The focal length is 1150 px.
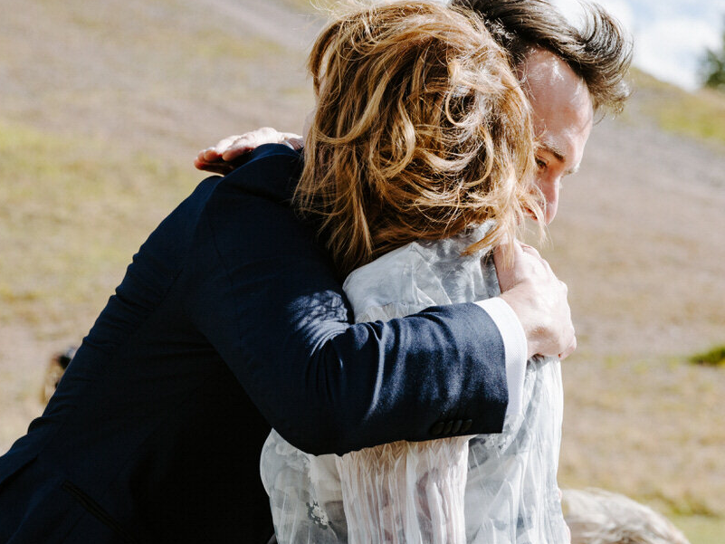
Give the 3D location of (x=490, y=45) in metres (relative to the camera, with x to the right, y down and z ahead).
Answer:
(0.18, -0.32, 1.64)

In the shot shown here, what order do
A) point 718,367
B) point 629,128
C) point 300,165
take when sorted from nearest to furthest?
point 300,165, point 718,367, point 629,128

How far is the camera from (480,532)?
1.57m

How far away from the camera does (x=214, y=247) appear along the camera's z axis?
157cm

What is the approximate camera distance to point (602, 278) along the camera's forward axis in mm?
23445

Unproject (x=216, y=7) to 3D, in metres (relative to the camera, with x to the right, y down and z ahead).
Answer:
(-5.50, -9.95, 43.65)

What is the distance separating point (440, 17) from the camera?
5.35 feet

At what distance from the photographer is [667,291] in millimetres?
23056

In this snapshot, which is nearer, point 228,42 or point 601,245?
point 601,245

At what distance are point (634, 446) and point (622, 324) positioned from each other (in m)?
6.51

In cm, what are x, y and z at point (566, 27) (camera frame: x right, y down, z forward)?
(33, -39, 187)

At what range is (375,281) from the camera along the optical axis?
1570 mm

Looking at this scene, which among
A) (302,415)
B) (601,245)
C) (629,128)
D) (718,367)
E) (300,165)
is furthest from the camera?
(629,128)

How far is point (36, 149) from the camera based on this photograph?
2644 centimetres

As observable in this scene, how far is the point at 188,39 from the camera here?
1501 inches

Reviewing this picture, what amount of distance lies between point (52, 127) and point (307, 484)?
1100 inches

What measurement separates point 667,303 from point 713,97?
73.0 feet

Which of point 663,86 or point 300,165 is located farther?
point 663,86

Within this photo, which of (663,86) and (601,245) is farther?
(663,86)

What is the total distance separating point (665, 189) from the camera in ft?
101

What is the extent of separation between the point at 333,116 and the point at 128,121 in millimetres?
28531

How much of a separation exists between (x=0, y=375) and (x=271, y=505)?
1574 centimetres

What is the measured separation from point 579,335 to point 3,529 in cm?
1887
